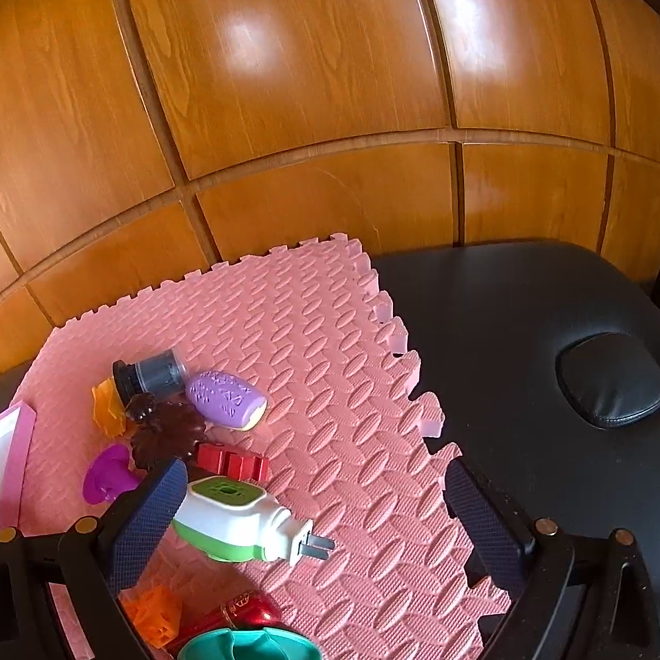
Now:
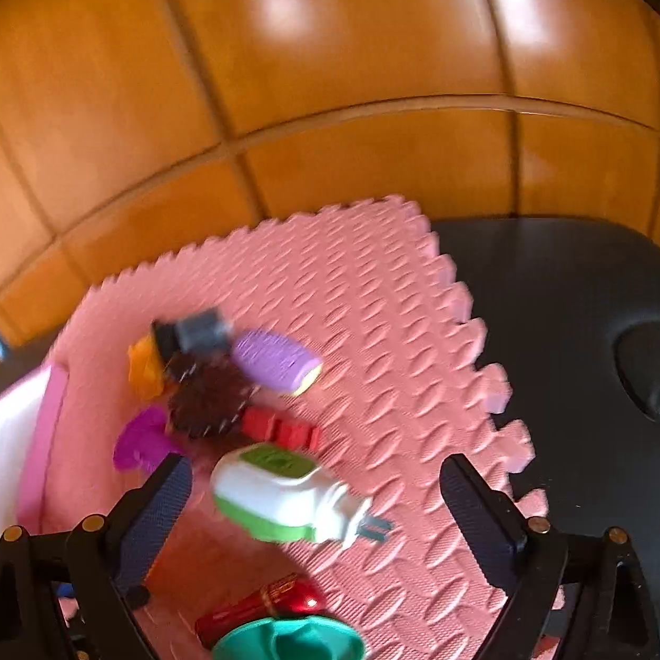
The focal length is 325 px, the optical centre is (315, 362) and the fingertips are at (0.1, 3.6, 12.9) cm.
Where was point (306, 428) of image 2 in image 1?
[254, 460]
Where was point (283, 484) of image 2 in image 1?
[232, 510]
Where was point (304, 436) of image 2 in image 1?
[252, 468]
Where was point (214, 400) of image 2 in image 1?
[171, 436]
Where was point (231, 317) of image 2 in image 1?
[186, 358]
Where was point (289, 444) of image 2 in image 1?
[239, 475]
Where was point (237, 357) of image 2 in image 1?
[191, 396]
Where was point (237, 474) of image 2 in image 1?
[192, 503]
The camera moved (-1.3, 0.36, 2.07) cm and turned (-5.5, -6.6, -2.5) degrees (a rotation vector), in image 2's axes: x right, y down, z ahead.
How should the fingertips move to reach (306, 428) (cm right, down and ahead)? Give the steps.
Match in image 1: (254, 460)
Lens distortion: too large to triangulate
Estimated depth ≈ 18.6 cm
Right of the camera = (x − centre x) × depth / focal length = (306 − 315) × 18.6 / 325 = -0.5 cm
Down from the camera = (y − centre y) × depth / focal length = (428 − 362) × 18.6 / 325 = 3.8 cm
From the fingertips = (right, down, depth) − fingertips = (-0.5, 3.8, 18.6) − (0.1, 3.6, 12.9) = (-0.6, 0.2, 5.7) cm
Between the fingers? no
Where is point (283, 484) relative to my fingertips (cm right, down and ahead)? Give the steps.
Match in image 1: (232, 510)
Lens distortion: too large to triangulate
Estimated depth ≈ 13.7 cm
Right of the camera ≈ -1.4 cm
Down from the camera ≈ 5.4 cm
From the fingertips = (right, down, depth) − fingertips = (-1.4, 5.4, 13.7) − (0.1, 3.6, 12.9) = (-1.5, 1.8, 0.8) cm
Between the fingers? no
